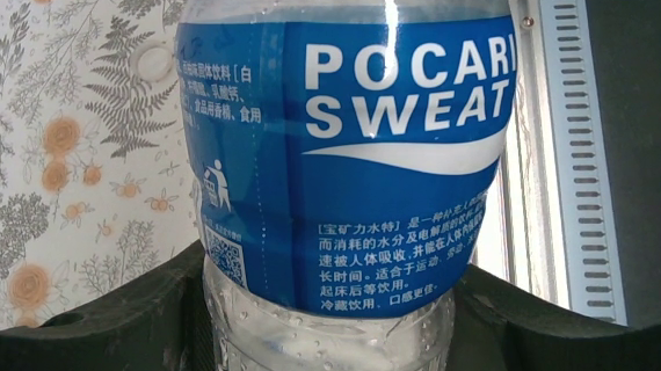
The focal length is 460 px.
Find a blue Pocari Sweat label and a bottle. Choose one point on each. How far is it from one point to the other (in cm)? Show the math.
Blue Pocari Sweat label: at (346, 143), depth ≈ 6.4 cm
Bottle: at (346, 49), depth ≈ 6.0 cm
Gap across the image ≈ 1.2 cm
Depth gap = 6.4 - 6.0 = 0.4 cm
Total distance = √(gap across the image² + depth gap²) = √(1.2² + 0.4²) = 1.3 cm
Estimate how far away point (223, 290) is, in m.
0.090
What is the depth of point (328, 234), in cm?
6.9
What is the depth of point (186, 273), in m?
0.102
